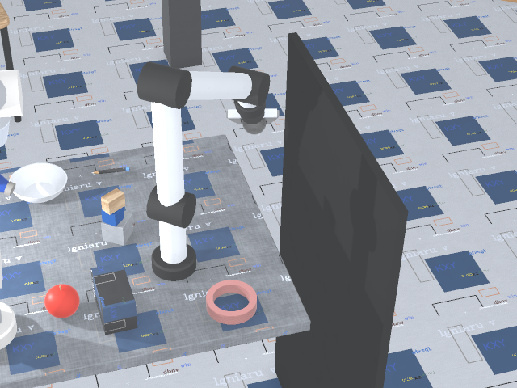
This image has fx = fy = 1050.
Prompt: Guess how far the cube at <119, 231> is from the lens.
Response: About 2.23 m.

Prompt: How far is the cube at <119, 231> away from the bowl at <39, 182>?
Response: Just about 0.29 m.

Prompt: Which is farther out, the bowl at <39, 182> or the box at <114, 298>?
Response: The bowl is further away.

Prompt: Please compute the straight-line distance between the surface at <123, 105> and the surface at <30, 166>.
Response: 1.91 m

